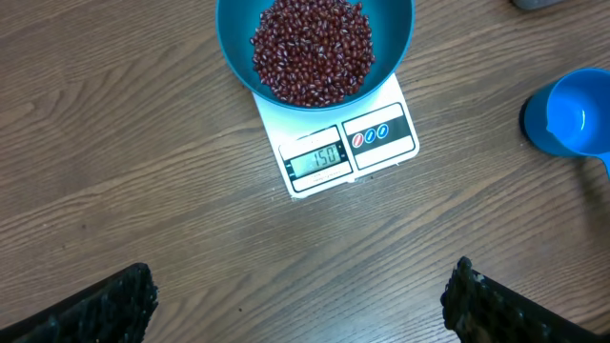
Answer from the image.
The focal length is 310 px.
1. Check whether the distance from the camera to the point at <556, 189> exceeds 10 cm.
Yes
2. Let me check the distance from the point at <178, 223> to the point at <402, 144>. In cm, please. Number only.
26.9
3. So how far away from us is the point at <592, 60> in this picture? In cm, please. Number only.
35.4
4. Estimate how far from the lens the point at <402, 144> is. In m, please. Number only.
0.339
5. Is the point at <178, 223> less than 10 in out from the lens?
No
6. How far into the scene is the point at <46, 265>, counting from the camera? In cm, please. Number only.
35.9
